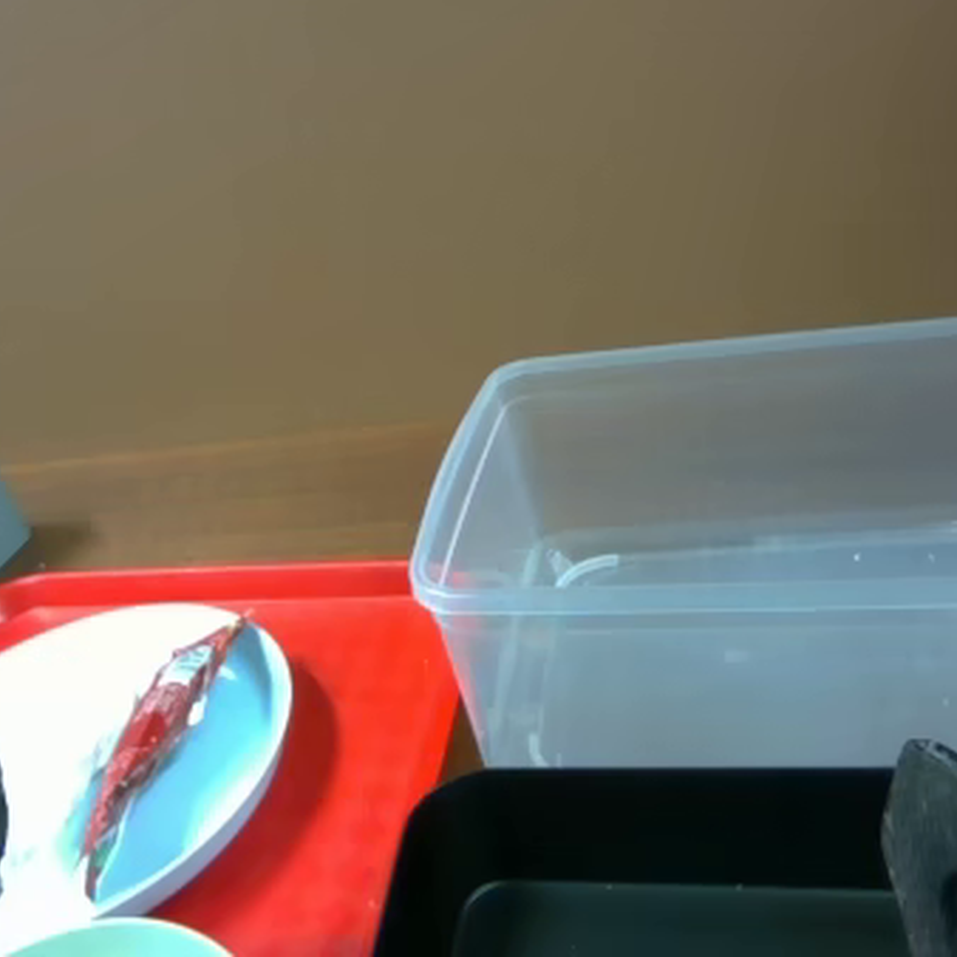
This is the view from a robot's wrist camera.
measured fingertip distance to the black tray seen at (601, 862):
0.220 m.
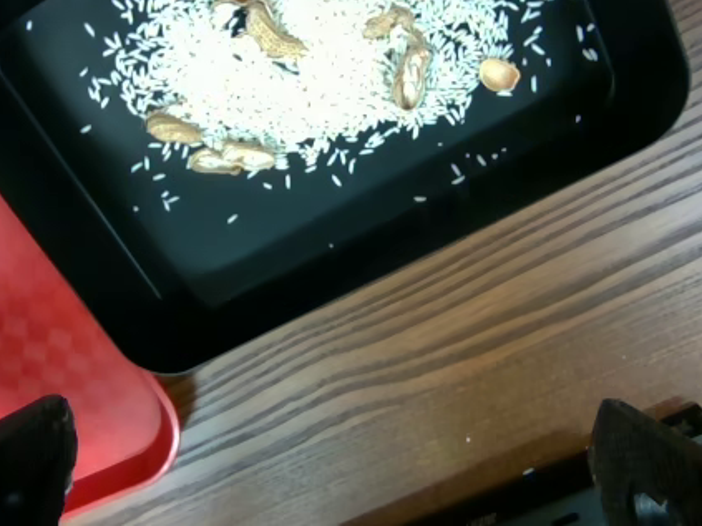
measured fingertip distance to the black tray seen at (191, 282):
0.200 m.
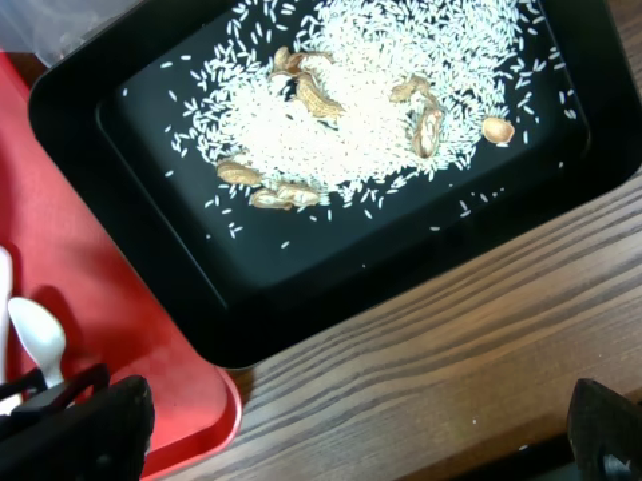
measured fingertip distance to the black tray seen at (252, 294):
0.201 m.
